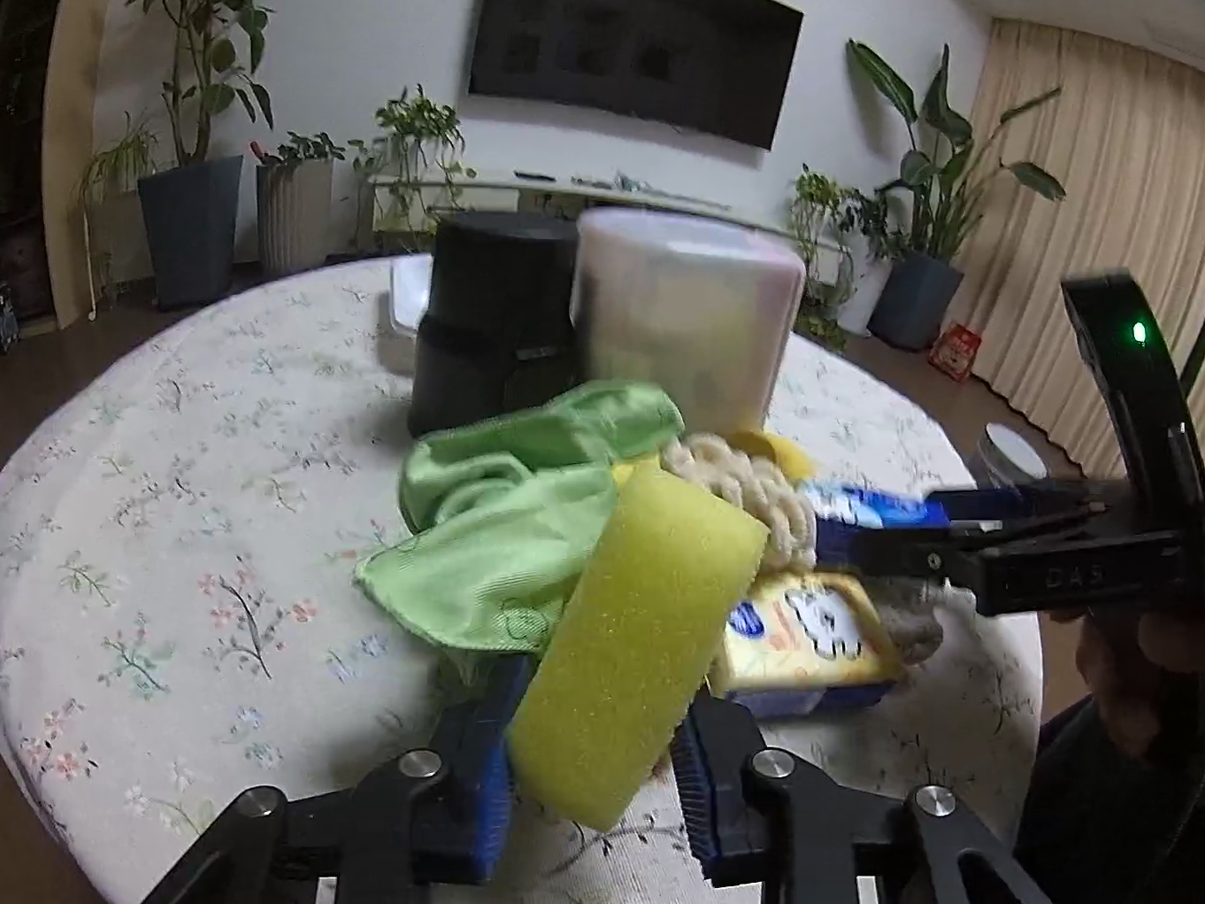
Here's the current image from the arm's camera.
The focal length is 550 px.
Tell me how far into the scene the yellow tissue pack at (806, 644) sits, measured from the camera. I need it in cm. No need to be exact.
17

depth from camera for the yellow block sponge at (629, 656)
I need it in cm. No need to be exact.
8

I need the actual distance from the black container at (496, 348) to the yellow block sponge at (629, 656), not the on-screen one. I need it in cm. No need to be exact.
18

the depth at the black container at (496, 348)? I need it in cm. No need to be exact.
23

